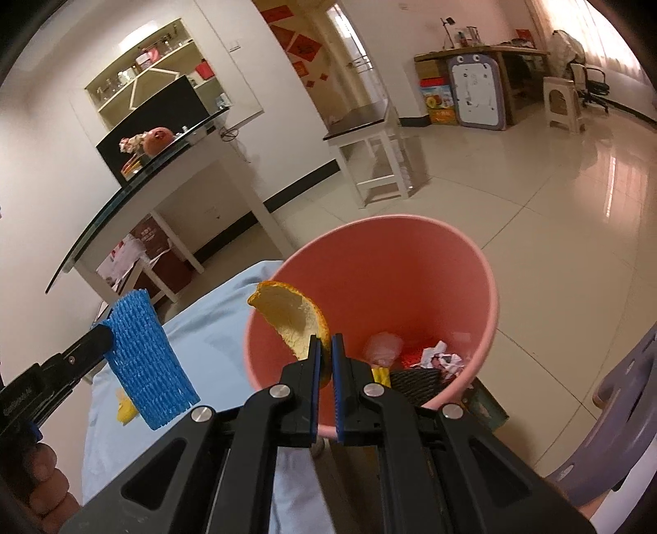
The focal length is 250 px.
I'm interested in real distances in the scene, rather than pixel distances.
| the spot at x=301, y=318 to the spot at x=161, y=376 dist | 0.1 meters |
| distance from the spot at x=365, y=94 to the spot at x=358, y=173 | 1.8 meters |
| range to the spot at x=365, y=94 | 2.6 meters |
